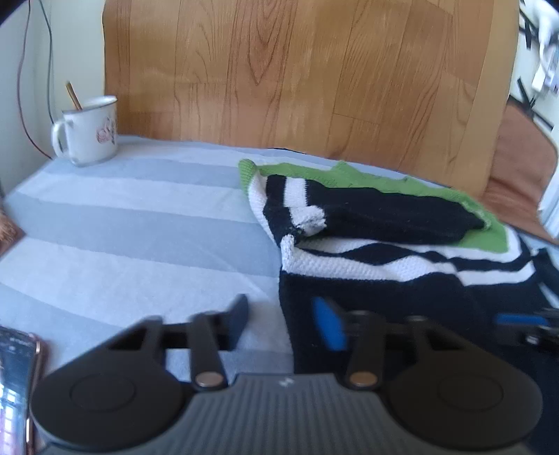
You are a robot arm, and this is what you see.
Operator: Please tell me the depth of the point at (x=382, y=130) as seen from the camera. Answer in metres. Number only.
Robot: 0.392
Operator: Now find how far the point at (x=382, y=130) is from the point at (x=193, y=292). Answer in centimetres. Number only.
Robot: 38.9
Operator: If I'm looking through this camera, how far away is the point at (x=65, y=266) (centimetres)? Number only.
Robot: 15.5
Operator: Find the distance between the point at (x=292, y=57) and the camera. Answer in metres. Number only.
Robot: 0.322
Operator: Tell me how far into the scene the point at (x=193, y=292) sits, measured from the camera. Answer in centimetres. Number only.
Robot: 16.9
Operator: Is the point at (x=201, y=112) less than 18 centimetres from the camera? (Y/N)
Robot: N
